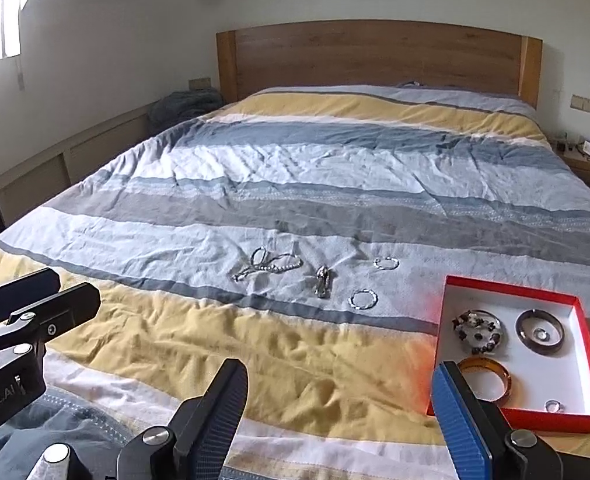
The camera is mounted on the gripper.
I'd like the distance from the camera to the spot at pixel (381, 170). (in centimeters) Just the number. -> 94.6
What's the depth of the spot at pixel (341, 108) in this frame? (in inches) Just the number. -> 60.6
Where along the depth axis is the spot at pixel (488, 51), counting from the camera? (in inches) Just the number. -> 60.7
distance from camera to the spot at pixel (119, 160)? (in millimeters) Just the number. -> 1166
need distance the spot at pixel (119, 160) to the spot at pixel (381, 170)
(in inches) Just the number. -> 35.5
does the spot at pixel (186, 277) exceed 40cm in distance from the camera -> yes
